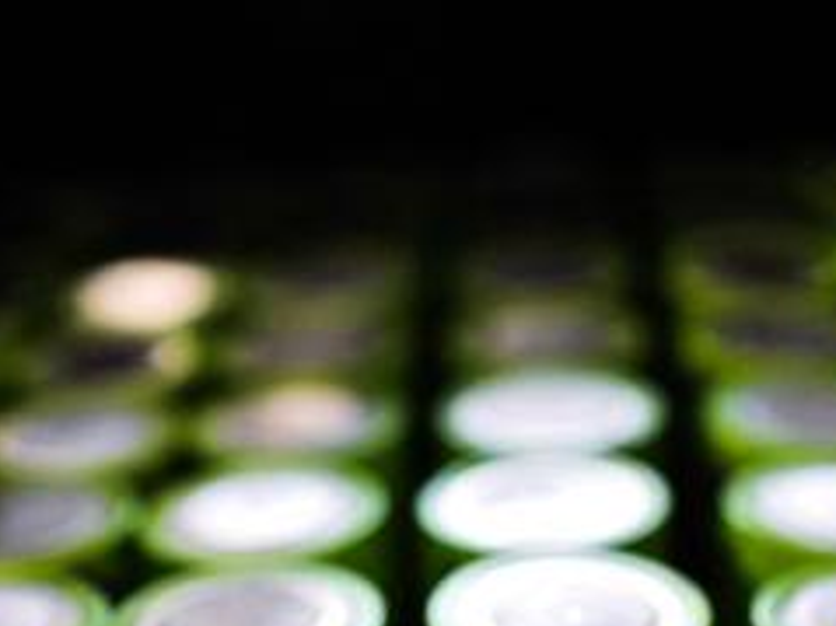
How long would a straight line from the metal battery top at pixel (568, 617) to the spot at pixel (176, 610) be? A rough figure will do.
4 centimetres
How far from the camera would you say the spot at pixel (124, 407) is?
(a) 15 centimetres
(b) 22 centimetres
(c) 32 centimetres
(c) 32 centimetres
What's the camera depth reading for the metal battery top at pixel (568, 617)?
(a) 14 centimetres
(b) 26 centimetres
(b) 26 centimetres
Determine whether the spot at pixel (585, 522) is positioned at a distance of less than 20 centimetres from the camera.
(a) Yes
(b) No
(b) No
What's the distance from my viewpoint to the spot at pixel (522, 582)?
(a) 8 centimetres
(b) 27 centimetres
(c) 15 centimetres
(d) 48 centimetres
(b) 27 centimetres
Give the depth of the spot at pixel (176, 610) relative to the camera.
(a) 4 centimetres
(b) 27 centimetres
(c) 8 centimetres
(d) 14 centimetres
(b) 27 centimetres
